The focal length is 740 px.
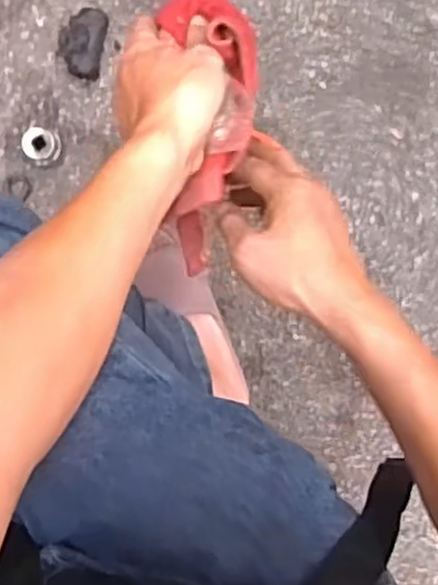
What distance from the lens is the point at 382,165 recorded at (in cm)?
82.5

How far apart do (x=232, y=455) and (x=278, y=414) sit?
0.399 meters

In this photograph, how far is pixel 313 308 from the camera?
0.460 m

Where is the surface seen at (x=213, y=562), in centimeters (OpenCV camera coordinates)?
(-0.3, 15.9, 42.9)

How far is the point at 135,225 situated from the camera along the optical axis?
430 mm

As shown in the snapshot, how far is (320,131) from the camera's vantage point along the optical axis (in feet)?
2.701

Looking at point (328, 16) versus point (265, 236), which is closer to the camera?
point (265, 236)

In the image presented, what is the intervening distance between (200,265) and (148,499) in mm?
218

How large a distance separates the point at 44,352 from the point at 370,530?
270 millimetres

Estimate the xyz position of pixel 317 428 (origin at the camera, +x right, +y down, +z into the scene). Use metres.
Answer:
(0.111, 0.155, 0.830)

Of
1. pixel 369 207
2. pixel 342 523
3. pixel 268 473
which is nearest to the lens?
pixel 268 473

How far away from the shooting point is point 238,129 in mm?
504

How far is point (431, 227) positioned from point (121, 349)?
48.0 centimetres

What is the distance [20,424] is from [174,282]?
1.564ft

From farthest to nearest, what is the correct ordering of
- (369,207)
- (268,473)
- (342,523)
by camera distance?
(369,207) → (342,523) → (268,473)

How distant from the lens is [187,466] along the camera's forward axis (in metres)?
0.434

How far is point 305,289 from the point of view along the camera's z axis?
459mm

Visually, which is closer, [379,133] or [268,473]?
[268,473]

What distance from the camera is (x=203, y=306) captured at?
0.822 meters

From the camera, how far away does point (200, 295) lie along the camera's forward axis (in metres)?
0.824

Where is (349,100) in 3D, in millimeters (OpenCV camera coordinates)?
(143, -210, 823)

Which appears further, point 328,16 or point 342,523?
point 328,16

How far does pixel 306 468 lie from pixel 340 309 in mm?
106
